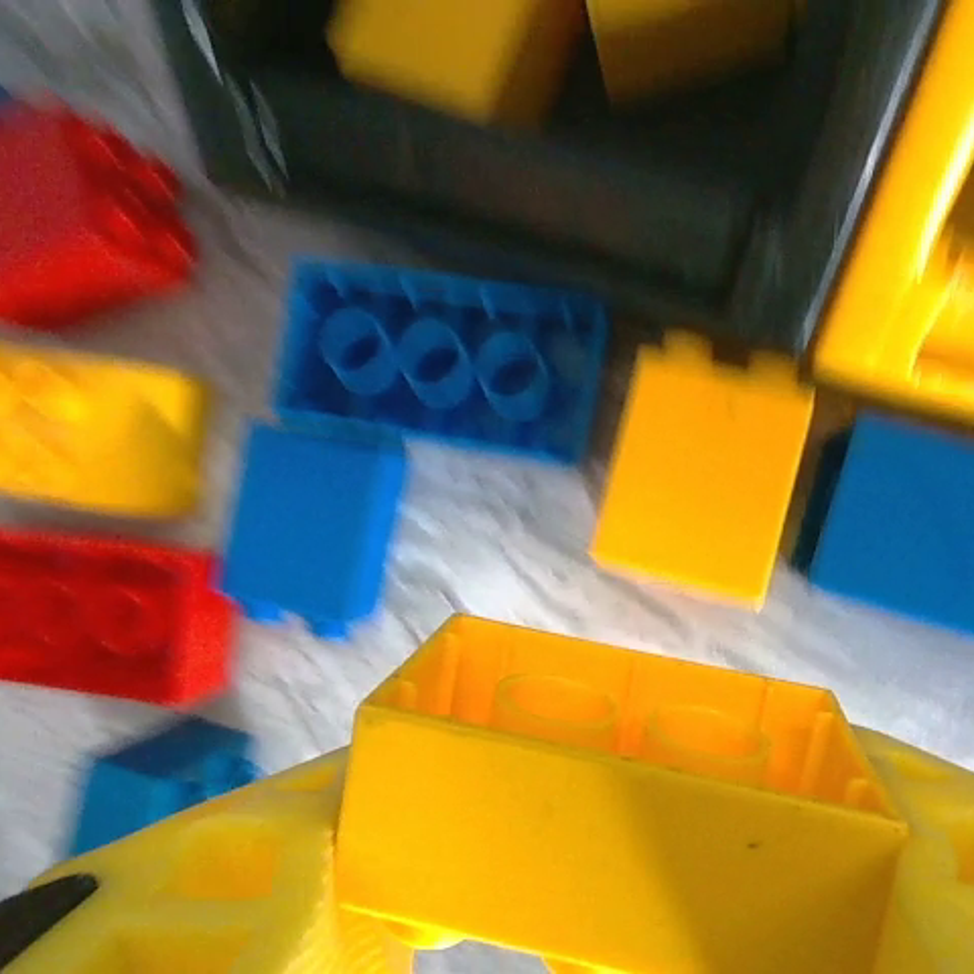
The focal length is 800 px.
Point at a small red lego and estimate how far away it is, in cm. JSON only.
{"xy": [65, 228], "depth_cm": 15.6}
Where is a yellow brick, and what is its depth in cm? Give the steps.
Position in the image: (711, 437)
Edge pixels: (676, 582), (730, 366)
Apparent size = √((730 − 676)² + (582 − 366)²) = 223 px
Physical size ≈ 4.0 cm
Distance = focal length × physical size / apparent size = 800 × 4.0 / 223 = 14.3 cm
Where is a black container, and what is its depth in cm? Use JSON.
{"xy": [703, 207], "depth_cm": 12.7}
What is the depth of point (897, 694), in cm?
16.6
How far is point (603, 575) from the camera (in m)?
0.173
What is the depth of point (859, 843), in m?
0.065
